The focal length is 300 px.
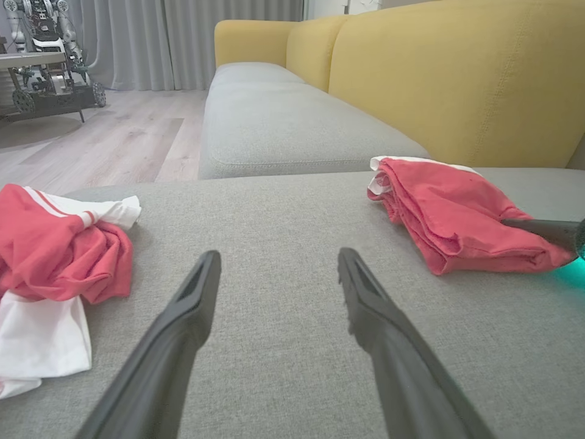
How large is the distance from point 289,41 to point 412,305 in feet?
8.90

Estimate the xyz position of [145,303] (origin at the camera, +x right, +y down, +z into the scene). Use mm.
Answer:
(-118, 68, 231)

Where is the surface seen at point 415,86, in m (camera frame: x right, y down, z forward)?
(0.349, -0.376, 0.870)

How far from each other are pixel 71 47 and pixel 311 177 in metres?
2.88

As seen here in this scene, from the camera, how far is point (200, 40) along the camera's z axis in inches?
128.67

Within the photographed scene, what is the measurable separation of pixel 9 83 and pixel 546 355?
143.85 inches

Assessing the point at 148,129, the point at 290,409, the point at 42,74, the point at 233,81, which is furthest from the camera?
the point at 42,74

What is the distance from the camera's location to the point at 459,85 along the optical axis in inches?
27.95

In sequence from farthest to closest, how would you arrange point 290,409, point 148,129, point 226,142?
point 148,129
point 226,142
point 290,409

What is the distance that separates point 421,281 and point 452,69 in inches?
26.67

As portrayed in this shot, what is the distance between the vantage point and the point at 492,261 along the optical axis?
0.27 metres

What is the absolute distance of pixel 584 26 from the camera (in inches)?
23.03

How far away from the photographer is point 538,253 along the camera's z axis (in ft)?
0.85

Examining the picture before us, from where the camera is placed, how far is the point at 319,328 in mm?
222

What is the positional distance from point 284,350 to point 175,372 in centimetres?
15.6

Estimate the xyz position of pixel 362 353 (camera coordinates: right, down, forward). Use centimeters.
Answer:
(4.9, 9.5, 20.7)

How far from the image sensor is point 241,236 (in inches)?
12.34

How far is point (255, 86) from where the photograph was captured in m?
1.30

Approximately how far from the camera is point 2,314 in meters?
0.19

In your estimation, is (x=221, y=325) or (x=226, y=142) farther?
(x=226, y=142)

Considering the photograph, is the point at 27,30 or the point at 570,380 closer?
the point at 570,380

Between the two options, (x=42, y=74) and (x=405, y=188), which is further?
(x=42, y=74)

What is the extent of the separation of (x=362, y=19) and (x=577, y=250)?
1.35 metres
